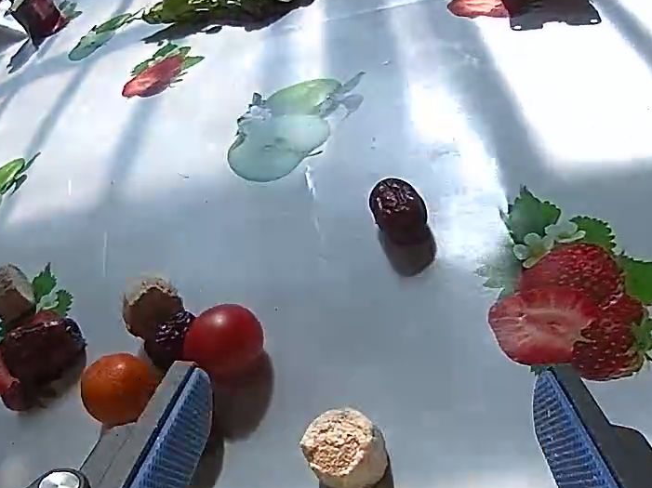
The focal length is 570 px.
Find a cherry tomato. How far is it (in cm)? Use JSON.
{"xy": [226, 339], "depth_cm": 19.9}
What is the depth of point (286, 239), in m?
0.258
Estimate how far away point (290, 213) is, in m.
0.269
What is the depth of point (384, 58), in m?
0.344
